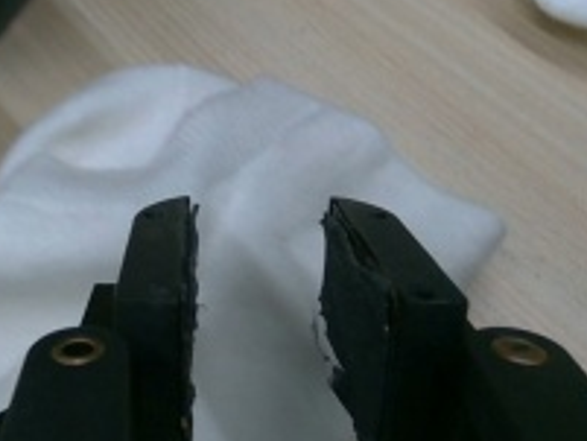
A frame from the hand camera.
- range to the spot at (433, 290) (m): 0.07
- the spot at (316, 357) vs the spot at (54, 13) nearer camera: spot at (316, 357)
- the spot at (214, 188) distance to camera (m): 0.11
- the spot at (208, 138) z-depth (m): 0.12
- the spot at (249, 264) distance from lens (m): 0.10
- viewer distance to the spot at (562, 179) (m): 0.15
